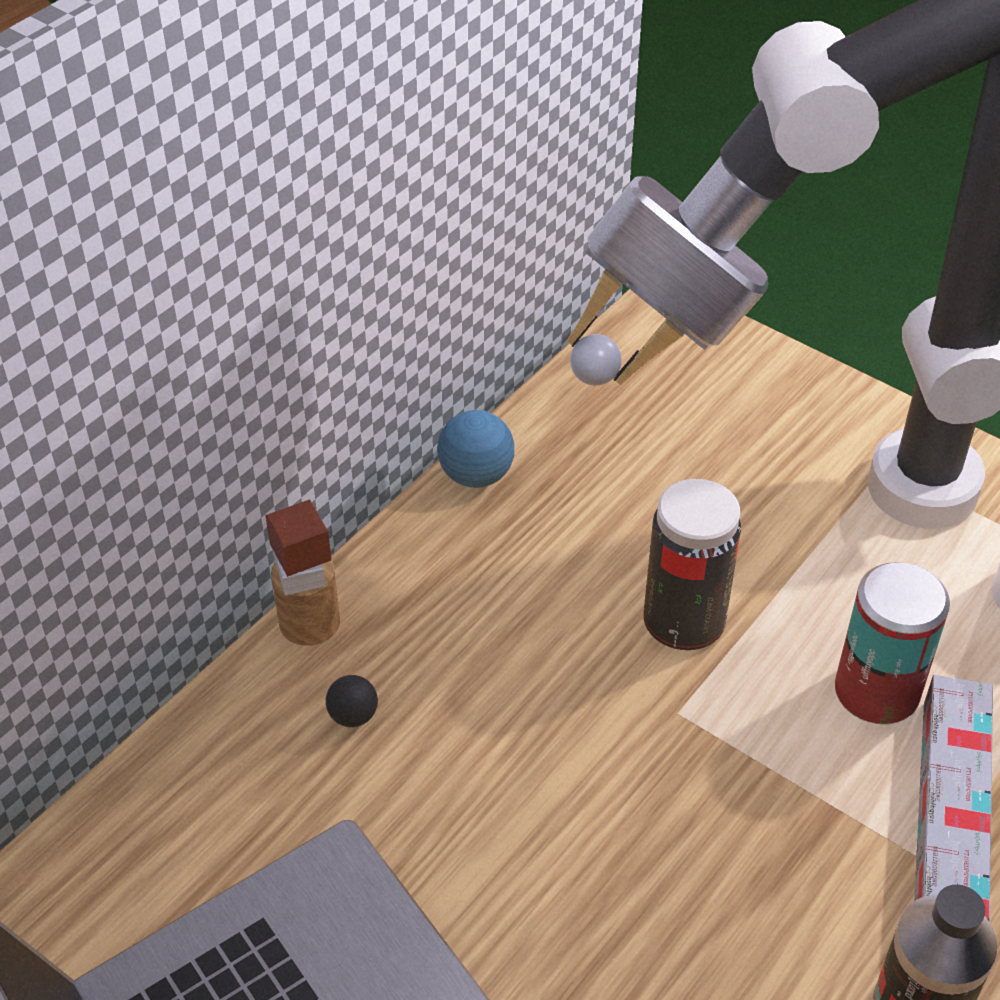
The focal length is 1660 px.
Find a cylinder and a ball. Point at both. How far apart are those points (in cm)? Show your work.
Cylinder: pixel (308, 610), depth ≈ 128.9 cm
Ball: pixel (351, 701), depth ≈ 124.3 cm
Gap in the image plane ≈ 7.5 cm
Depth gap = 128.9 - 124.3 = 4.6 cm
Distance = √(gap in the image plane² + depth gap²) = √(7.5² + 4.6²) = 8.8 cm
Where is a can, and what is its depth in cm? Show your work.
Position in the image: (891, 642)
Edges: (848, 629), (933, 656)
Size in the image = √((933 - 848)² + (656 - 629)²) = 89 px
Real size ≈ 6.3 cm
Distance = focal length × real size / size in the image = 1660 × 6.3 / 89 = 117.5 cm
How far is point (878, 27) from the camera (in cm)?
110.7
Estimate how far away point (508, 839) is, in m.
1.21
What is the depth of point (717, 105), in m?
3.24
